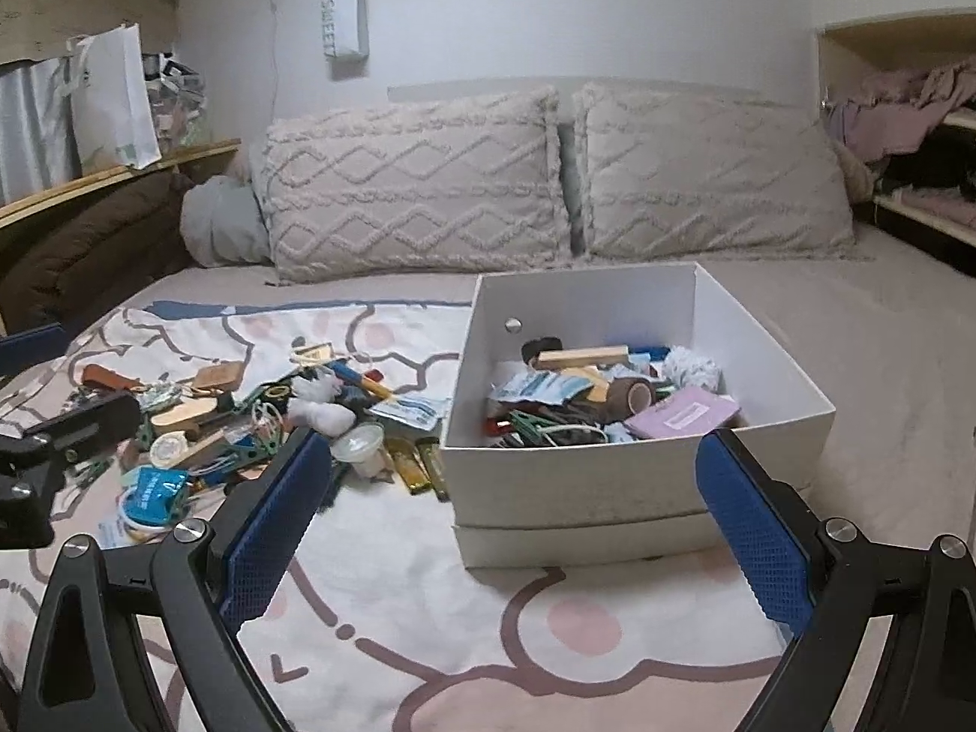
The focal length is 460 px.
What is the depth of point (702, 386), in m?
0.438
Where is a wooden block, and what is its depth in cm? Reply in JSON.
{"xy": [614, 354], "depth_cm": 47.9}
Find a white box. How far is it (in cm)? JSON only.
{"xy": [605, 502], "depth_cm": 26.7}
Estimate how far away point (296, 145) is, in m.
0.894
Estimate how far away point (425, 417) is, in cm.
44.6
